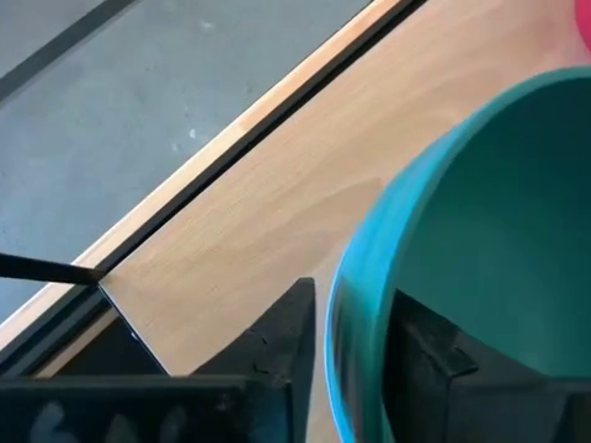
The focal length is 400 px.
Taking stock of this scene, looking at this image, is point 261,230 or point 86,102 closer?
point 261,230

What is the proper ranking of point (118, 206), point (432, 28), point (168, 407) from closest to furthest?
point (168, 407)
point (432, 28)
point (118, 206)

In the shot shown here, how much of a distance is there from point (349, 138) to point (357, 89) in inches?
1.22

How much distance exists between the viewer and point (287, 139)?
8.58 inches

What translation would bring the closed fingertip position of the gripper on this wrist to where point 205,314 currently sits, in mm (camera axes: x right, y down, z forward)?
(-57, 26, 89)

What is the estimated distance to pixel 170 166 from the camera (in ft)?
3.835

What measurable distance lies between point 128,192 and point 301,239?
3.531 ft

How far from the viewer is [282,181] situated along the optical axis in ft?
0.698

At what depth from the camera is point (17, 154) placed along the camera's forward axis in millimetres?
1226

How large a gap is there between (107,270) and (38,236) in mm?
1141

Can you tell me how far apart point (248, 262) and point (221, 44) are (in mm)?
1207

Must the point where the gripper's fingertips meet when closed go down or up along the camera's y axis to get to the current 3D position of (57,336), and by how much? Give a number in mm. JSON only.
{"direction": "down", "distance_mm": 44}

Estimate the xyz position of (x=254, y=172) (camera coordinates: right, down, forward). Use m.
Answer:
(-0.022, -0.026, 0.213)

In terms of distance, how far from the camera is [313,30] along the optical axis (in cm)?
122.8

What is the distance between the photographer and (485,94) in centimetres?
22.1

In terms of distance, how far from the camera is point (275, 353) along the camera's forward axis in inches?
2.54

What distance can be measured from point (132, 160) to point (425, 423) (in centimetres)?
124.7

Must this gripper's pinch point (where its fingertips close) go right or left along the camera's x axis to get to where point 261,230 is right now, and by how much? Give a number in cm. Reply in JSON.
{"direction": "left", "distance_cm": 3.0}

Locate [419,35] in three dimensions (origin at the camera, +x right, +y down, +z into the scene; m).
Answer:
(0.073, -0.110, 0.232)

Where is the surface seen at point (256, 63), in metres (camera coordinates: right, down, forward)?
(-0.118, -0.483, 1.221)

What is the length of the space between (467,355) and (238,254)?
0.152 m

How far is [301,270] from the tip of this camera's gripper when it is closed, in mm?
95

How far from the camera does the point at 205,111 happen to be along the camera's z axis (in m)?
1.200

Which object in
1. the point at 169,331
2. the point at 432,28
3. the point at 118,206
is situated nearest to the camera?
the point at 169,331

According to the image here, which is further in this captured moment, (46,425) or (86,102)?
(86,102)

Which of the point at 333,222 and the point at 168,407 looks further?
the point at 333,222

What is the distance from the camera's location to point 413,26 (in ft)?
0.767
